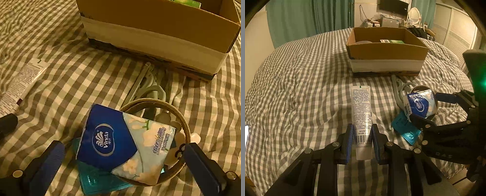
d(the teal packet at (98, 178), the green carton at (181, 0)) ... 270 millimetres
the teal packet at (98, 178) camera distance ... 148 millimetres
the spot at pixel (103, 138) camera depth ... 117 millimetres
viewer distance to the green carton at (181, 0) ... 184 millimetres
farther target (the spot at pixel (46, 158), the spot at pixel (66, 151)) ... the spot at pixel (66, 151)
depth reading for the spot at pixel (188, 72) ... 206 millimetres
